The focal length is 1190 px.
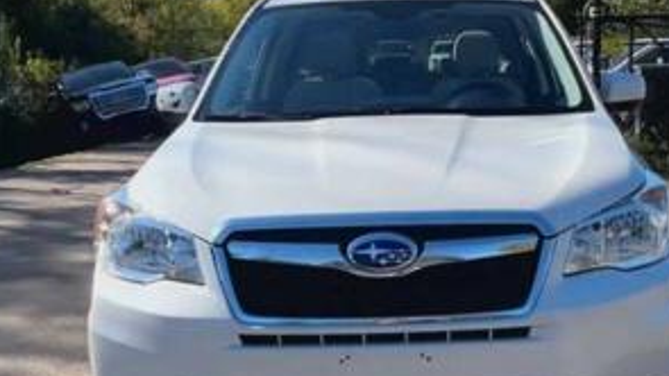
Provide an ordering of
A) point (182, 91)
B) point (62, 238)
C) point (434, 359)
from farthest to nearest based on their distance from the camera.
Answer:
1. point (62, 238)
2. point (182, 91)
3. point (434, 359)

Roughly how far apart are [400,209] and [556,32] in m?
2.01

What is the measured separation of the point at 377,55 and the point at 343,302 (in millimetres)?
1952

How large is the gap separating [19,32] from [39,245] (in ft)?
95.5

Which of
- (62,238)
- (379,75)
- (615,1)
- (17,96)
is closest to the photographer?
(379,75)

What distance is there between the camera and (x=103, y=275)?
3706 millimetres

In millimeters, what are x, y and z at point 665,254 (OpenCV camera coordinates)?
(1010, 204, 3588)

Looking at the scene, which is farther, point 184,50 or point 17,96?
point 184,50

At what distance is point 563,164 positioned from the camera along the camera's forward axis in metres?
3.75

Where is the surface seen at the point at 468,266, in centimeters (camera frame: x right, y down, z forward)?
(38, 22, 333)

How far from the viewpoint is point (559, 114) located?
4501 millimetres

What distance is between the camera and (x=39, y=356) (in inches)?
230

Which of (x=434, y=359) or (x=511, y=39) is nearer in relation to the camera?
(x=434, y=359)

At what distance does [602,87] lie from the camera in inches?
211

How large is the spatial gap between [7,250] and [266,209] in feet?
19.1

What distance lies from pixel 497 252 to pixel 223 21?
55.3m

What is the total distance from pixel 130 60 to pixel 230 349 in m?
39.2

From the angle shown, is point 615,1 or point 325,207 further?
point 615,1

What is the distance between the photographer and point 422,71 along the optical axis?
16.3 ft

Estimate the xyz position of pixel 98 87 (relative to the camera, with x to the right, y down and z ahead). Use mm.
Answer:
(-4258, -1817, 21730)

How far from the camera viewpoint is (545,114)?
451cm

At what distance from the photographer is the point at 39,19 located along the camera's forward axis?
126 ft

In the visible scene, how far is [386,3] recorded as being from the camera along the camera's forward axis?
5.38 metres
